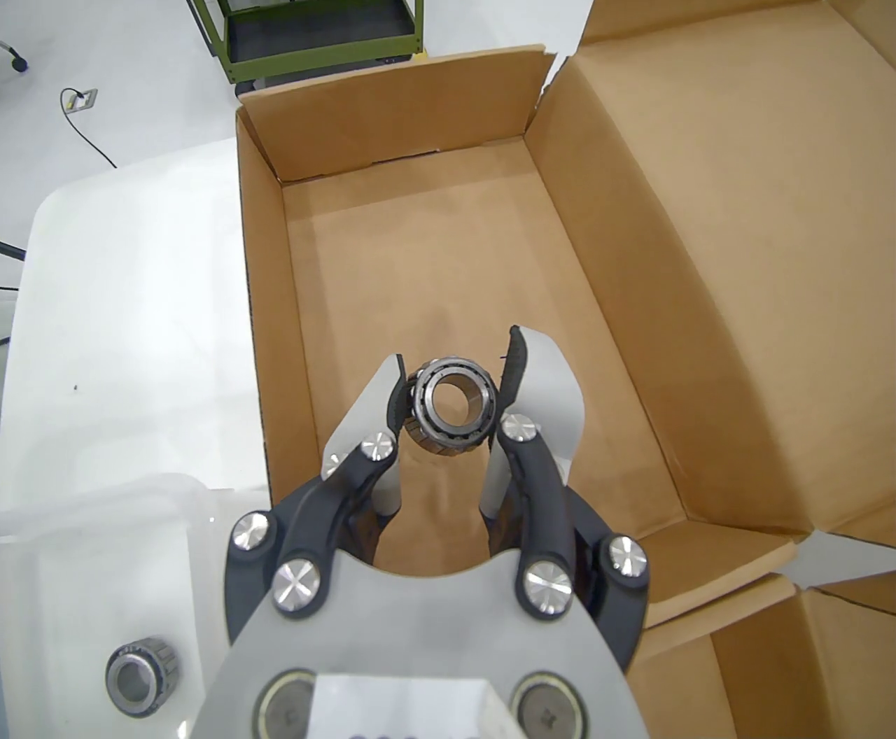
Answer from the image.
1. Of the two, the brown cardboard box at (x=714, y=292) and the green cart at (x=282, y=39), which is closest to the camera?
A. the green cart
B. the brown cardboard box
B. the brown cardboard box
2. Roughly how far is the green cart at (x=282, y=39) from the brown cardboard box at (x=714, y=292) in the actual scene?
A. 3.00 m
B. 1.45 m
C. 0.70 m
B. 1.45 m
